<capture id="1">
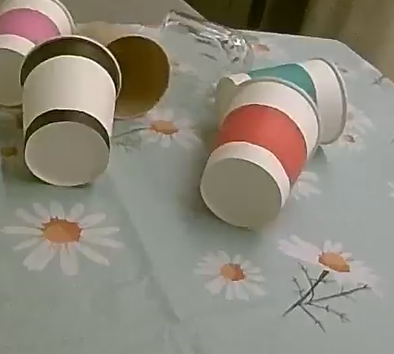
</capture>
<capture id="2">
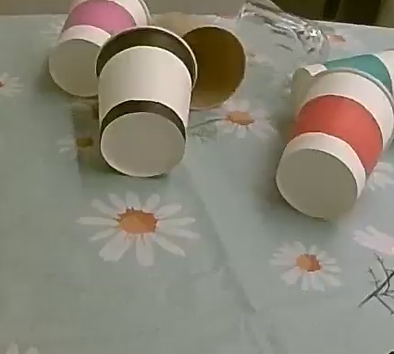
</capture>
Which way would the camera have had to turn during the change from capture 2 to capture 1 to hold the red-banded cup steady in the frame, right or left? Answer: Left
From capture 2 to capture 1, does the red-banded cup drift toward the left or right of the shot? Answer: Left
